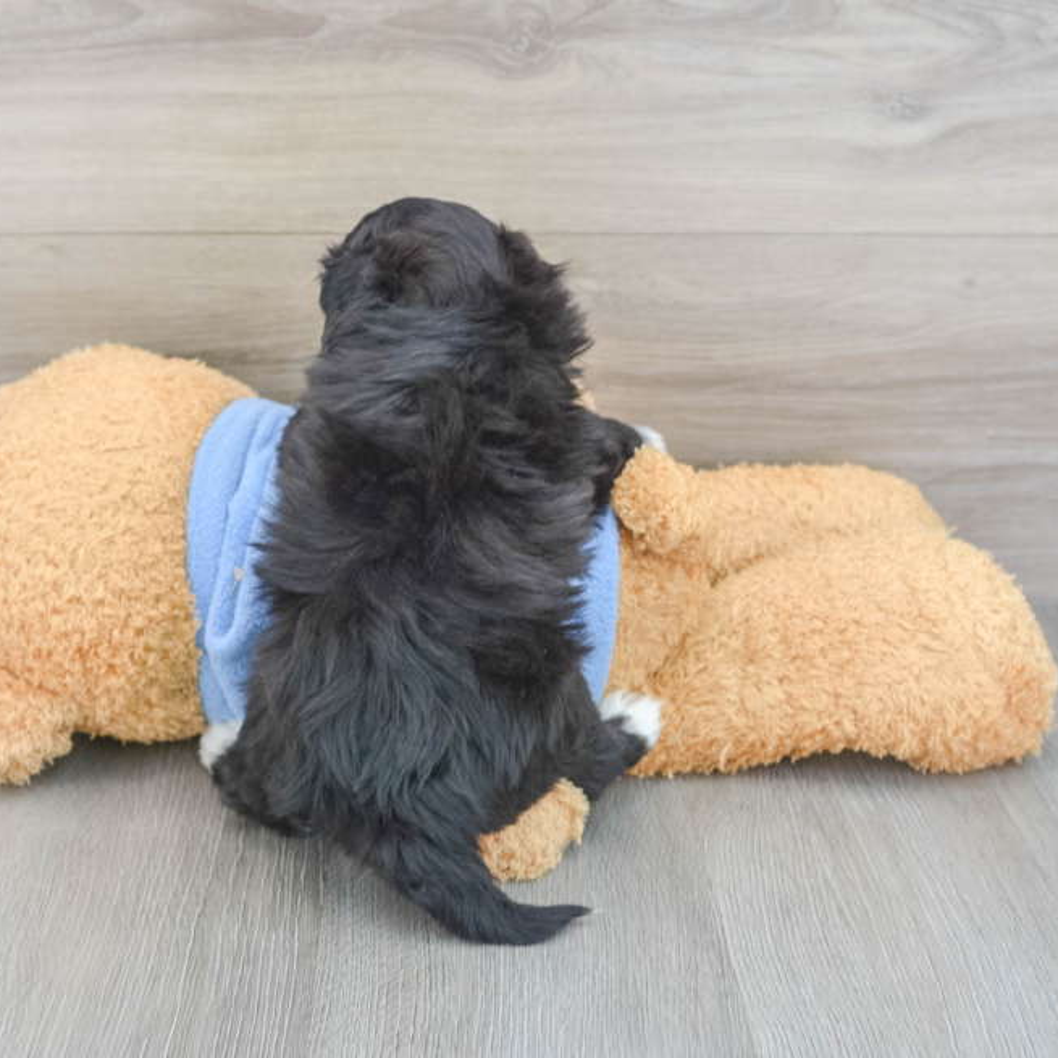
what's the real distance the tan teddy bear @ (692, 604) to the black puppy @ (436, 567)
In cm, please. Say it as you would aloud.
fourteen centimetres
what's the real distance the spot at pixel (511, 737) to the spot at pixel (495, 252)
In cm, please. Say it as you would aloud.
seventeen centimetres
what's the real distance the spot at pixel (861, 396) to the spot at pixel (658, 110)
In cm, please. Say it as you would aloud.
sixteen centimetres
